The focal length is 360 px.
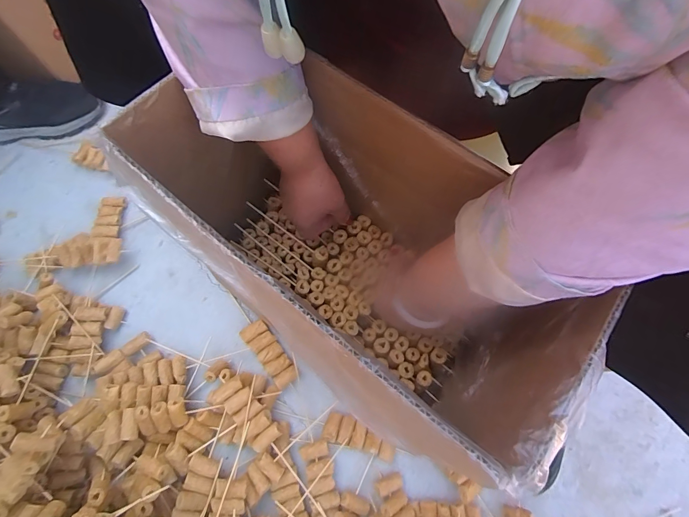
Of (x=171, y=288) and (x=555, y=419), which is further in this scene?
(x=171, y=288)

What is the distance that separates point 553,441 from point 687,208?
0.475 feet

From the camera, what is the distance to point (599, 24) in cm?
13.1

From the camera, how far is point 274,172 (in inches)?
19.98

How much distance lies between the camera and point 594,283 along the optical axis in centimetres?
20.8

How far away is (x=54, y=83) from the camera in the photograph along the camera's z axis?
2.198 ft

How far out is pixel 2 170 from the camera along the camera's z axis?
663 millimetres

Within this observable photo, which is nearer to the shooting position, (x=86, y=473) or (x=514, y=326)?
(x=514, y=326)

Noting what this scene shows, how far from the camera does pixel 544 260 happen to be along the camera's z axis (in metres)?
0.211

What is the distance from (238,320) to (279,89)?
378 millimetres

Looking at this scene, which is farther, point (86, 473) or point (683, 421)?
point (86, 473)

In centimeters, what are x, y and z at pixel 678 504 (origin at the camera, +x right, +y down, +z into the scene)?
(45.6, 33.5, 49.4)

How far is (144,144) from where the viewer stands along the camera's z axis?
326 mm

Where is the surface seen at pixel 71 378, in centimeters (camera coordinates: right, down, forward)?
(-40.4, 17.8, 53.7)

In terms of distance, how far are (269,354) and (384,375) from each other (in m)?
0.349

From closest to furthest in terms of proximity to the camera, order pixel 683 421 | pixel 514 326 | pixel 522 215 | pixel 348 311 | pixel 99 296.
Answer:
pixel 522 215
pixel 683 421
pixel 514 326
pixel 348 311
pixel 99 296

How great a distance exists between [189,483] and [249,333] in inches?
7.93

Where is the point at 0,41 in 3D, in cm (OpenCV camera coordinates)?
(-56.3, -35.5, 59.2)

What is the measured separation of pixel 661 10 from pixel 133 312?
25.91 inches

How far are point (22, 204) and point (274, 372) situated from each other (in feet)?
1.807

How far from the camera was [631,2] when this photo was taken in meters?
0.121

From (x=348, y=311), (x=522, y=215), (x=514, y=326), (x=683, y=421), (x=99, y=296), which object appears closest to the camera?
(x=522, y=215)

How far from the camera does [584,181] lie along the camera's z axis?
0.173m
